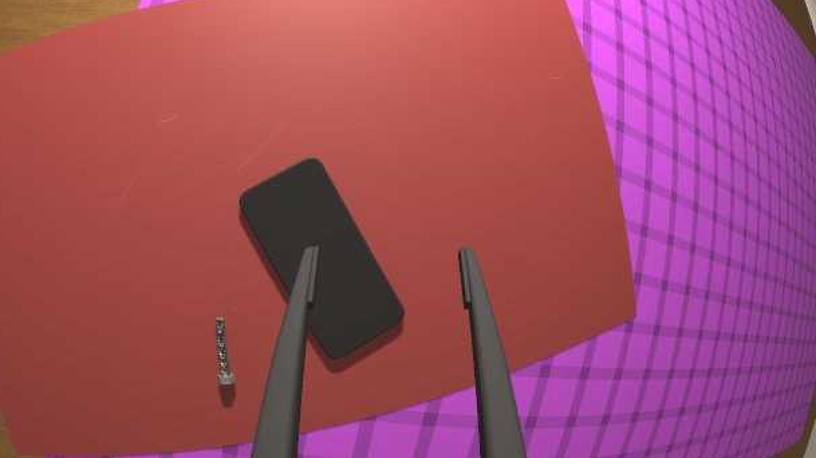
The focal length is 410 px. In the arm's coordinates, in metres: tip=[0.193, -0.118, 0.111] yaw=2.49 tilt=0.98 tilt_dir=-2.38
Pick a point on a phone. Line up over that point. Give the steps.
Phone: at (346, 255)
Spot straight below the gripper: (331, 247)
Gap right in the picture ≈ 0.012 m
Gap up in the picture ≈ -0.006 m
Picture right, in the arm's axes = (cos(yaw), sin(yaw)) = (cos(2.49), sin(2.49)) = (-0.795, 0.606)
Picture up, in the arm's axes = (-sin(yaw), cos(yaw)) = (-0.606, -0.795)
Move = gap right · picture right + gap up · picture up = 0.012 · (-0.795, 0.606) + (-0.006) · (-0.606, -0.795) = (-0.006, 0.012) m
Target = tip + move = (0.193, -0.118) + (-0.006, 0.012) = (0.187, -0.106) m
Distance to move = √((-0.006)² + 0.012²) = 0.013 m
Lined up before moving (within 0.02 m)? 0.013 < 0.02, so yes
